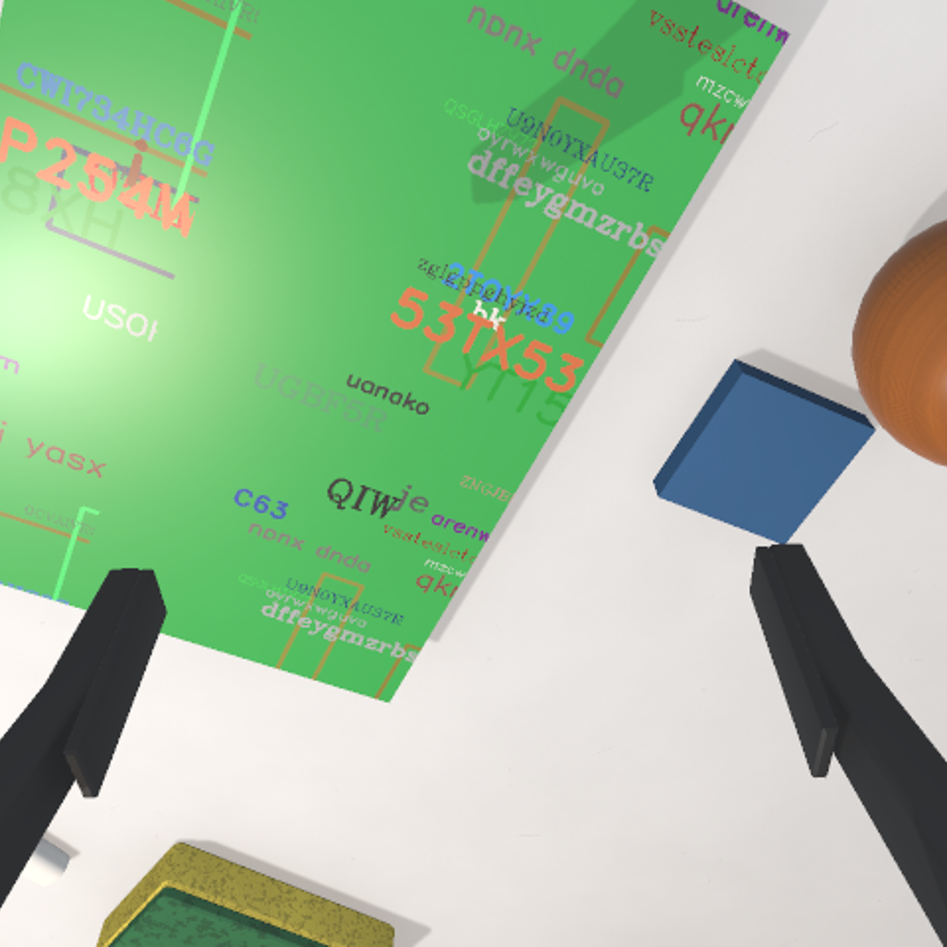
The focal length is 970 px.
Q1. Would the tool's pointing direction hit within 1.1 inches of the book?
A1. nope

Q2. Given the gripper's current pointing direction, how far ahead of the fingertips is the book?
A2. 3.7 inches in the pointing direction.

Q3. How far in the gripper's pointing direction does the spot at (742, 839) lie beyond the fingertips?
A3. 4.7 inches more.

Q4. Are my finger tips less than 5 inches off from the spot at (168, 725)?
A4. nope

